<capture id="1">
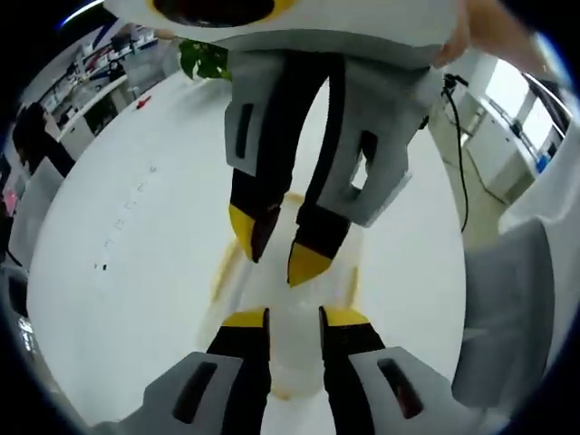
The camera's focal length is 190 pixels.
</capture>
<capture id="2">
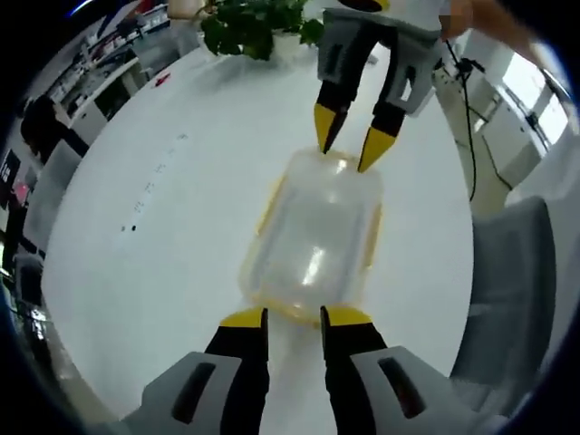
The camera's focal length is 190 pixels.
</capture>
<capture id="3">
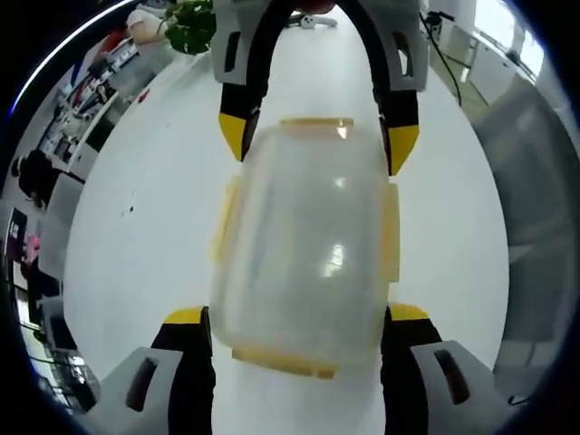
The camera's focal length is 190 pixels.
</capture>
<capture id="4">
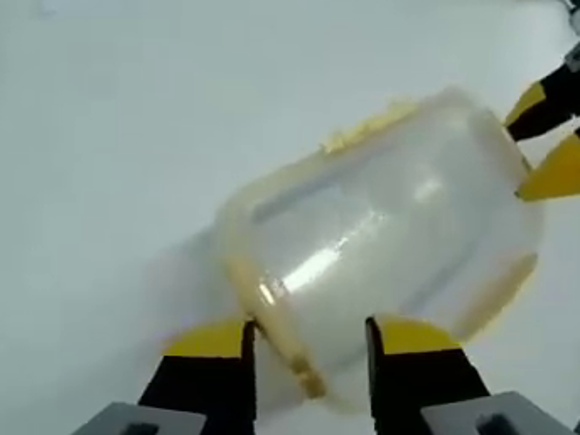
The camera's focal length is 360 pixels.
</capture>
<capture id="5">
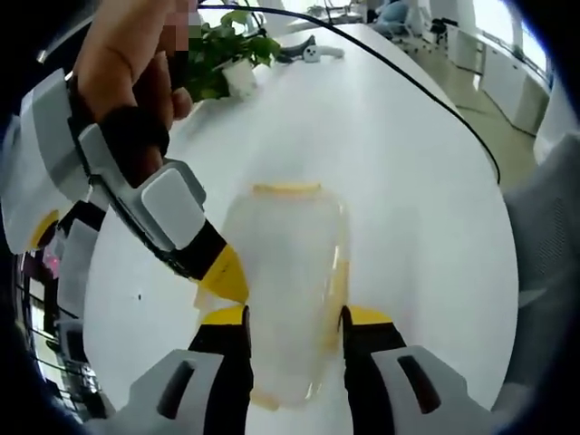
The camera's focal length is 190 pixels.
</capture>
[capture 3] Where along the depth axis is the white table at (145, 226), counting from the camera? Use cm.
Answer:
23.5 cm
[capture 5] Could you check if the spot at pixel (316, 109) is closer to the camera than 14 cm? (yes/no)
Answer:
no
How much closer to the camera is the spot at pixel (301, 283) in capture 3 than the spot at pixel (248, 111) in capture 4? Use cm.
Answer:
10.4 cm
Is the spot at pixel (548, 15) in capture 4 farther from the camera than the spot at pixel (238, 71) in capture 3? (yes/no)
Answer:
yes
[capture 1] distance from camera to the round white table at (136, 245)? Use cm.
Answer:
22.2 cm
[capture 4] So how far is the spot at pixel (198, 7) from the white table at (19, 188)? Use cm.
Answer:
19.5 cm
